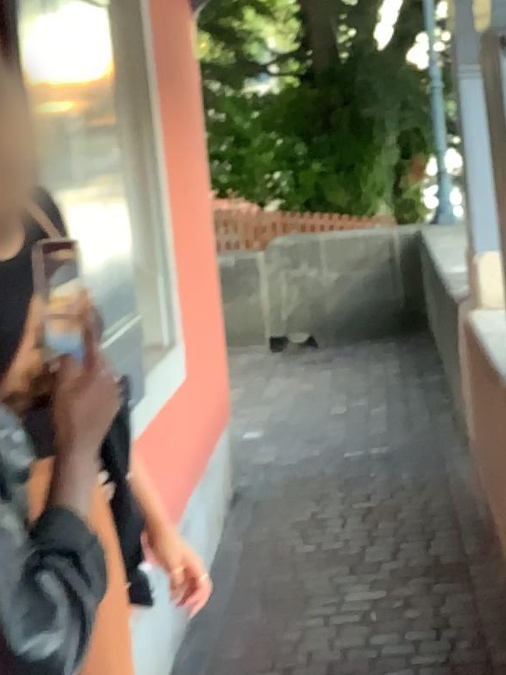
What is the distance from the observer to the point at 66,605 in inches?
50.2

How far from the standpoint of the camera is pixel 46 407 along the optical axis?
1525 mm

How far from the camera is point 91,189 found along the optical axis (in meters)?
4.38

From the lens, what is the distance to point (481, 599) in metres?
4.18

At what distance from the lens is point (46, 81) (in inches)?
164

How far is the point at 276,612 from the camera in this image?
170 inches

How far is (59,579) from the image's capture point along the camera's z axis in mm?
1275
